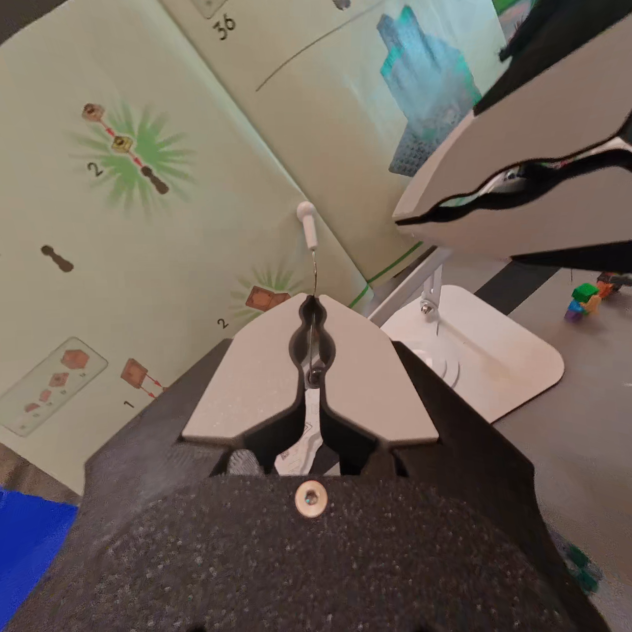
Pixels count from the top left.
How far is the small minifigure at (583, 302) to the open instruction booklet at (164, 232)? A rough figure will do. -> The distance is about 340 millimeters.
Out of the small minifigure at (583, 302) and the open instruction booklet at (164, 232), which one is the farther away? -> The more distant is the small minifigure.
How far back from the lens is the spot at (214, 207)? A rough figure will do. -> 122 millimeters, roughly.
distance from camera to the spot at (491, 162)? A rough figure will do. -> It's roughly 97 millimeters from the lens.
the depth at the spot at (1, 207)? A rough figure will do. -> Looks like 104 millimeters.
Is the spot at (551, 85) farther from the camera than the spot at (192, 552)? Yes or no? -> Yes.
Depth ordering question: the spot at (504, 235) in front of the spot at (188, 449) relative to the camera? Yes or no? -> No.
